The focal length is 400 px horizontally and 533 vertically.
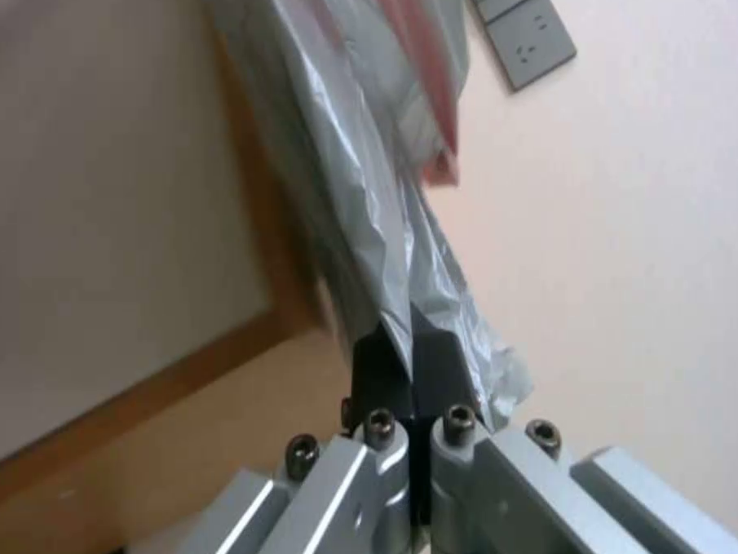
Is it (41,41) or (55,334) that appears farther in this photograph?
(41,41)

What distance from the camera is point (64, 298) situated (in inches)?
7.36

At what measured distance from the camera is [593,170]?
0.48 m

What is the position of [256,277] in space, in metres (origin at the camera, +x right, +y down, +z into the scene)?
(-0.046, 0.000, 0.164)

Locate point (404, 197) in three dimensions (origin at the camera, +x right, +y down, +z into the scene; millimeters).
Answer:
(13, -22, 145)

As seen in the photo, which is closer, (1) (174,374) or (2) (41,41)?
(1) (174,374)

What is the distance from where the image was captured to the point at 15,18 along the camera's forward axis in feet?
0.78

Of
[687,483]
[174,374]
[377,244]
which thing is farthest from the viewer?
[687,483]

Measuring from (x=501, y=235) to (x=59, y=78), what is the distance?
42.6 cm

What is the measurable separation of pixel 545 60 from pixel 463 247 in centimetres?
21.8

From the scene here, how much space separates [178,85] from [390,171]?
126 mm

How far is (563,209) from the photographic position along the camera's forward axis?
0.47 meters

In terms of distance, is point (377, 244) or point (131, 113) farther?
point (131, 113)

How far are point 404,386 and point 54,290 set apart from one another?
180 mm

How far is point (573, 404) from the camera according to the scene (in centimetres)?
42.7

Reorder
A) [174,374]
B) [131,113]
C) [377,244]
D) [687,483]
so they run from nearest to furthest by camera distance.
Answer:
1. [377,244]
2. [174,374]
3. [131,113]
4. [687,483]

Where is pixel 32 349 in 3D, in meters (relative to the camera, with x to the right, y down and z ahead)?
(-0.158, 0.026, 0.185)

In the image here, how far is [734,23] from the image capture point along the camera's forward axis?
475mm

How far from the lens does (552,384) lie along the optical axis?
435mm

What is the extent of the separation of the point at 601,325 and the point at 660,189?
142mm

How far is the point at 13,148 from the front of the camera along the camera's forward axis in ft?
0.70

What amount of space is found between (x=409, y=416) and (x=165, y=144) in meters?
0.16

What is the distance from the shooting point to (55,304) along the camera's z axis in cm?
18.7
